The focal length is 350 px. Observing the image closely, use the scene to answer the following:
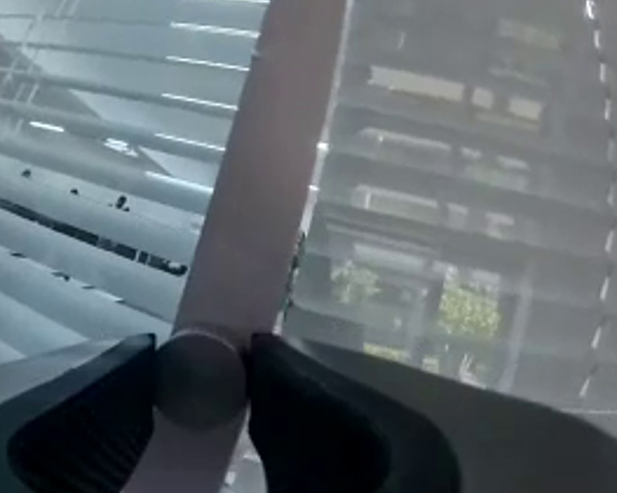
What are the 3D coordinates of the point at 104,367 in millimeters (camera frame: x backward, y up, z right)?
(-75, -31, -46)

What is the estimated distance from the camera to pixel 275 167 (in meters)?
0.123

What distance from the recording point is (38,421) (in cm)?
5.0

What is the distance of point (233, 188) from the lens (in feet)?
0.401

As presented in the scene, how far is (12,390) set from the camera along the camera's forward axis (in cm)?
5.3

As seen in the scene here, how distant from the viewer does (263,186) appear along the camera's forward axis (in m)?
0.123

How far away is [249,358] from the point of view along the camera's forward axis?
110mm

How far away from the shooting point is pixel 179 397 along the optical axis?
0.106 m

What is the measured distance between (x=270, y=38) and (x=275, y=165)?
4.9 cm

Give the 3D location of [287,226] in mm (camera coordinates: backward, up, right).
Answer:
(-122, 7, -7)

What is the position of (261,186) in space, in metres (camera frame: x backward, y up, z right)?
(-0.123, 0.021, -0.016)

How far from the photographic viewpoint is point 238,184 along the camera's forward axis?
0.122 m

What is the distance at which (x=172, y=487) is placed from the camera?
113 millimetres
